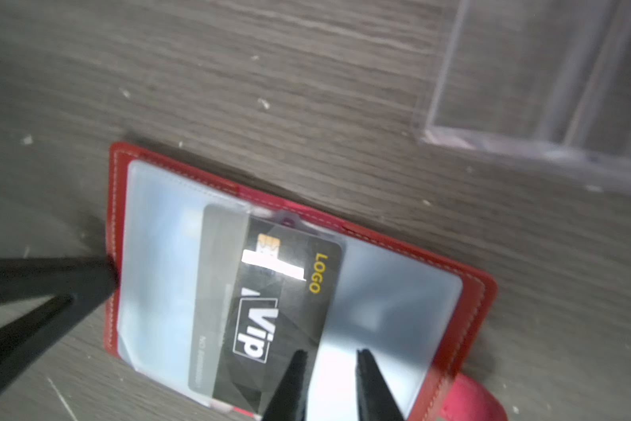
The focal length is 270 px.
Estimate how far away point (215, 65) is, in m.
0.10
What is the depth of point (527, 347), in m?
0.10
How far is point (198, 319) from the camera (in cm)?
11.2
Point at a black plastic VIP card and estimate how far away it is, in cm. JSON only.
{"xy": [271, 317], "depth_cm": 10.4}
